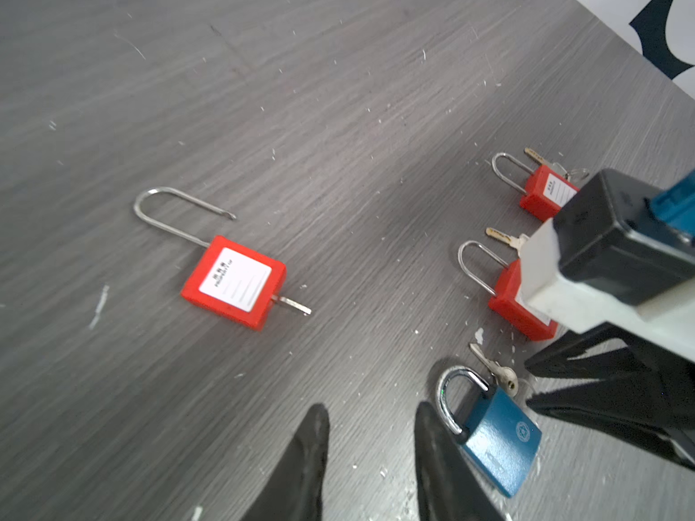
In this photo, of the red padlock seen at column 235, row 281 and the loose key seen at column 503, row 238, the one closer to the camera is the red padlock.
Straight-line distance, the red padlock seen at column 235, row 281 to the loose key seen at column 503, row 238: 21.1 cm.
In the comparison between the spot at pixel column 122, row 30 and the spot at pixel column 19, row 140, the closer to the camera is the spot at pixel column 19, row 140.
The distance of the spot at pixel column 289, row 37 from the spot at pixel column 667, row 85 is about 53.3 cm.
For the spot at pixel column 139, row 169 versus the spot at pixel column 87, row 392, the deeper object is the spot at pixel column 139, row 169.
